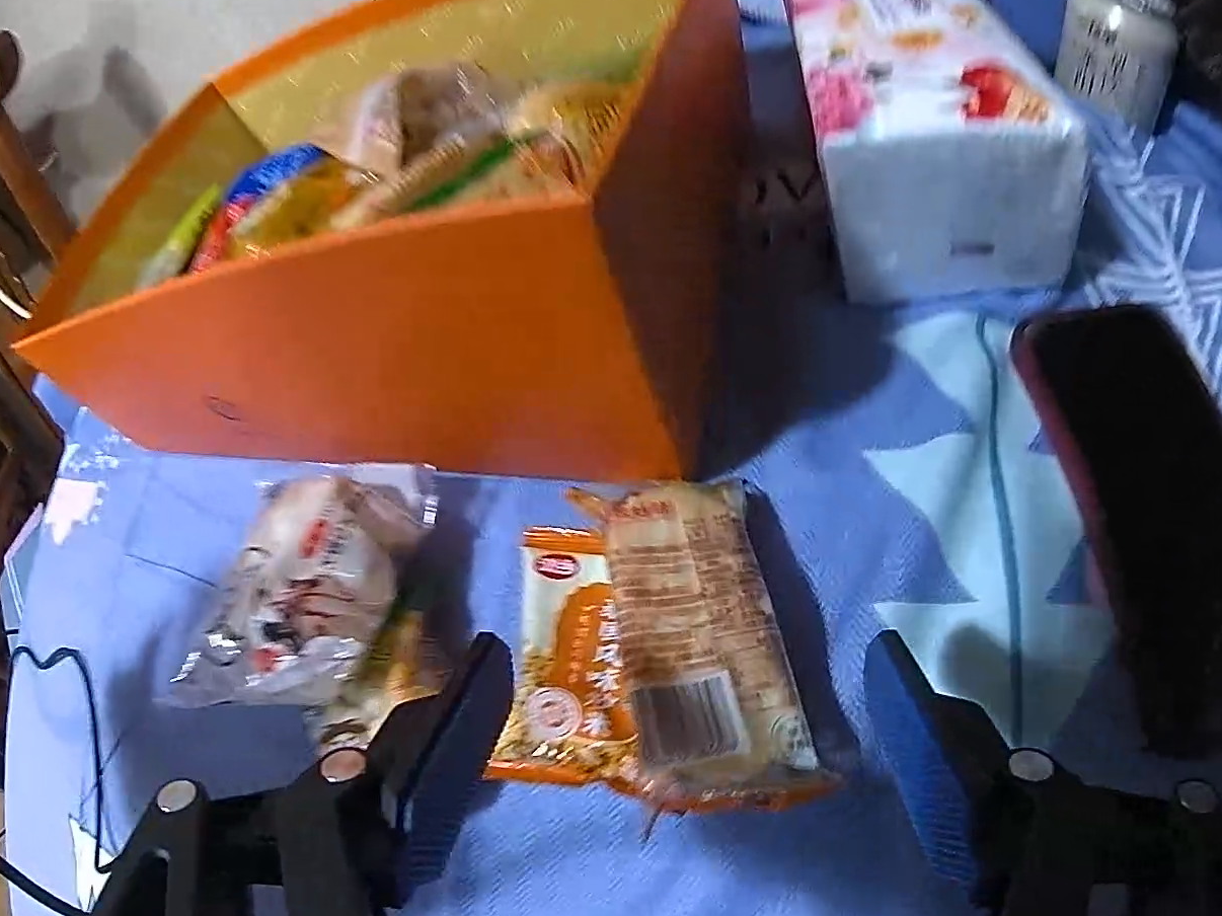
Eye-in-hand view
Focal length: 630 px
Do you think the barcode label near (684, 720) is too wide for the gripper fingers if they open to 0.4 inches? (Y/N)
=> Y
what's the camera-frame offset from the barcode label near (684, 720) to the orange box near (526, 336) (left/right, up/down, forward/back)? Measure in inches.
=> left: 1.4, up: 3.3, forward: 0.0
